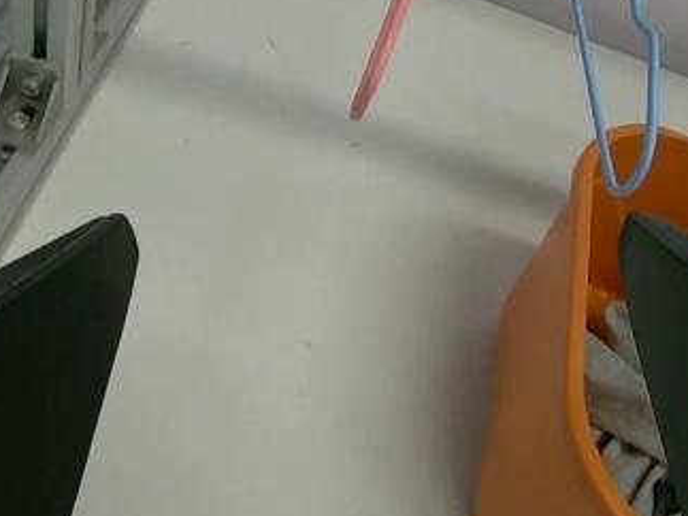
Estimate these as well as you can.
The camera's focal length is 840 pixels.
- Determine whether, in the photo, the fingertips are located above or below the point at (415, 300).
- The fingertips appear above the point at (415, 300) in the photo.
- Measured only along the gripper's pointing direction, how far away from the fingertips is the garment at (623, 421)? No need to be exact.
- Close to 0.07m.
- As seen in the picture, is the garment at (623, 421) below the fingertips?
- Yes.
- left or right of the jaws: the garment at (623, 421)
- right
